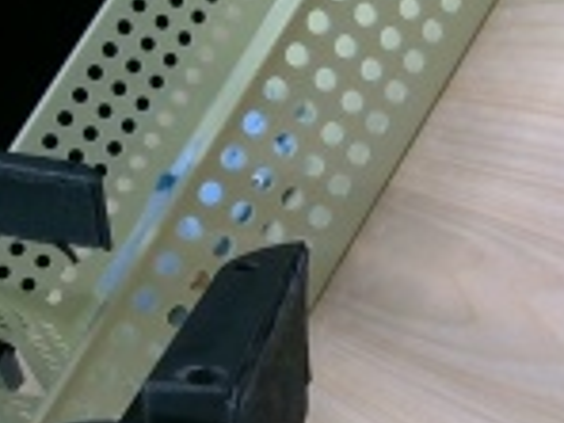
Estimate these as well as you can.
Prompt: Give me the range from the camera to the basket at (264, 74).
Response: Roughly 30.7 cm.

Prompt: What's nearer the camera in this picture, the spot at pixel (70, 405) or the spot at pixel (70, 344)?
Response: The spot at pixel (70, 405).

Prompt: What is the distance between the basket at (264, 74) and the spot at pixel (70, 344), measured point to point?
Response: Roughly 23.5 cm.

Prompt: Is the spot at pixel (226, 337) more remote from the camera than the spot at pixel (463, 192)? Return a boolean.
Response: False

